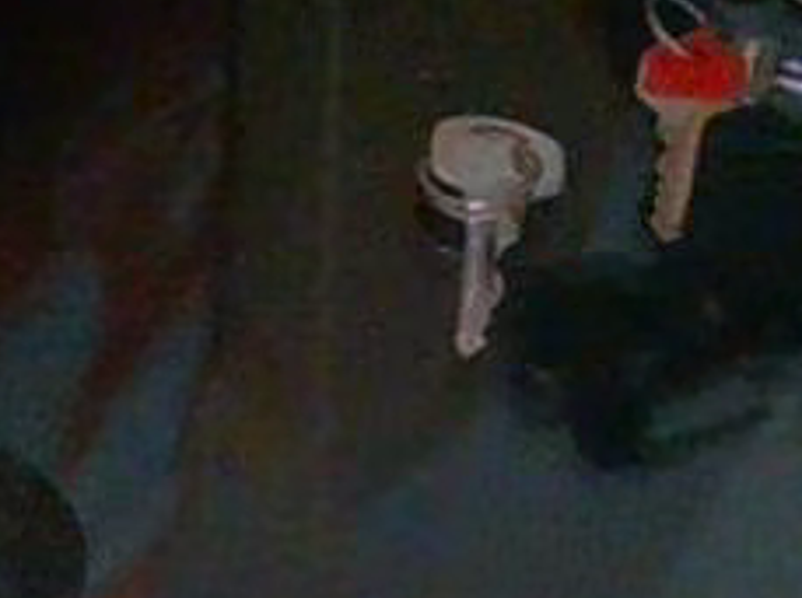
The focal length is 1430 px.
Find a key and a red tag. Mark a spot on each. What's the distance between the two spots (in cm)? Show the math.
Key: pixel (492, 166), depth ≈ 27.7 cm
Red tag: pixel (695, 71), depth ≈ 30.0 cm
Offset in the image plane ≈ 5.1 cm
Depth offset = 30.0 - 27.7 = 2.3 cm
Straight-line distance = √(offset in the image plane² + depth offset²) = √(5.1² + 2.3²) = 5.6 cm
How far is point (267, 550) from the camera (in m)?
0.250
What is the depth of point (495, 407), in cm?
27.0
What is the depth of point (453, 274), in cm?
28.2
